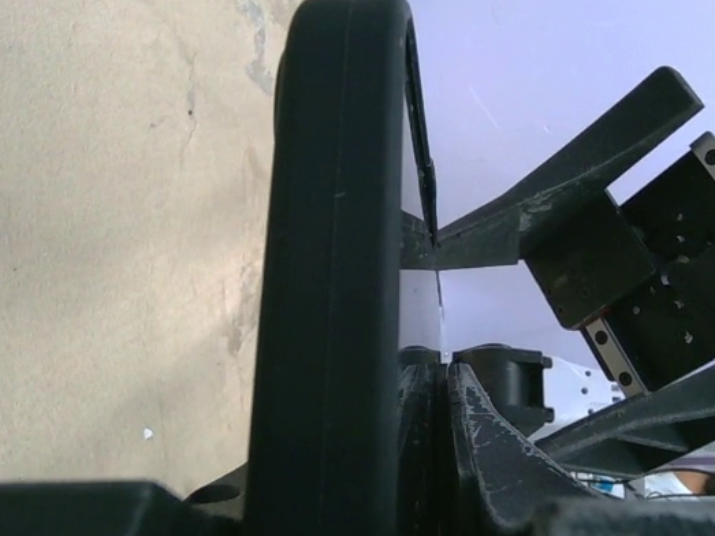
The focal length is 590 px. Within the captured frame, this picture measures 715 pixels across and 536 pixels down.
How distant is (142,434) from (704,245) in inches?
9.79

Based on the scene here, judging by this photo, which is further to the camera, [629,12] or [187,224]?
[629,12]

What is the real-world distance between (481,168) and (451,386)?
0.657m

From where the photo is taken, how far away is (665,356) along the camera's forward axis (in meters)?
0.223

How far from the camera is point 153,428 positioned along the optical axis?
0.277 metres

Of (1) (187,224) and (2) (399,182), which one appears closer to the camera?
(2) (399,182)

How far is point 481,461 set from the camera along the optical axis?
3.19 inches

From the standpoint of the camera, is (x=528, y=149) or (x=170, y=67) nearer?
(x=170, y=67)

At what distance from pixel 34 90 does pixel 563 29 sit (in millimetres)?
597

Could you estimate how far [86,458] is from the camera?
0.793 feet

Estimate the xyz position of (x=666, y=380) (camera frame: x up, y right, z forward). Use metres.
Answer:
(-0.046, 0.126, 0.224)

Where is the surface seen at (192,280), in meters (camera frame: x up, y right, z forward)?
(-0.007, -0.081, 0.311)

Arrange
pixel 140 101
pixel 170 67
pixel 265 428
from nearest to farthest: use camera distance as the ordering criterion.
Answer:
pixel 265 428, pixel 140 101, pixel 170 67

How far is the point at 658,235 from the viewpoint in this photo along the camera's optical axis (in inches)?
8.83

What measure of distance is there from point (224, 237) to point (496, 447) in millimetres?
273

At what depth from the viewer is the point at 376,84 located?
0.071 metres

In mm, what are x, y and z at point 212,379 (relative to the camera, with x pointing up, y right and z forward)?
(-59, -74, 321)

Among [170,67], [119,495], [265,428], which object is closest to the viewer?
[119,495]

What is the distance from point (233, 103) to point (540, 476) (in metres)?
0.324

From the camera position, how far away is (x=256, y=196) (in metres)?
0.375

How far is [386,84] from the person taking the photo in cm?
7.1

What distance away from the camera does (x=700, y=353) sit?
0.694 feet

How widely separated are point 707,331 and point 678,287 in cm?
1.9
